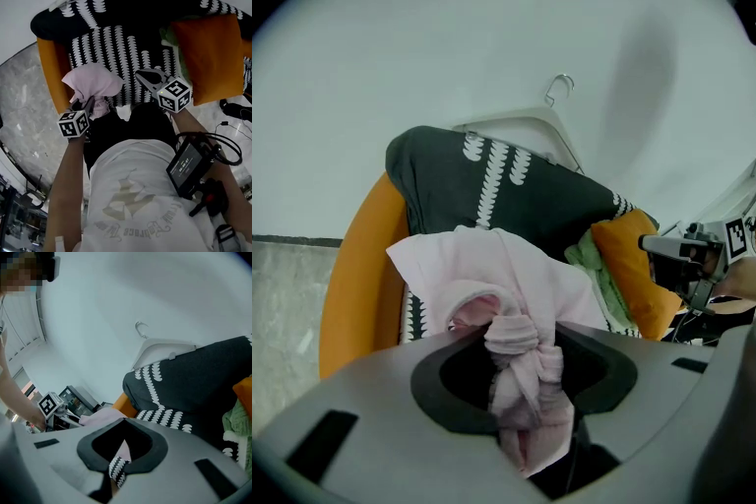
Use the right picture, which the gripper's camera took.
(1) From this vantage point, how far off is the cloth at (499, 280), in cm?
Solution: Around 10.3 cm.
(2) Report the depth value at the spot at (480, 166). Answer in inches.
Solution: Roughly 13.4 in from the viewpoint.
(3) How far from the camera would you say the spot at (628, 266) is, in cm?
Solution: Roughly 41.0 cm.
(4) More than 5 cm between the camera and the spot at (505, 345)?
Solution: Yep
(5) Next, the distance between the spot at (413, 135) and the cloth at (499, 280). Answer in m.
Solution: Roughly 0.394 m.
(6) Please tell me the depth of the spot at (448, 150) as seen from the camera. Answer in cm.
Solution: Its depth is about 29.9 cm.
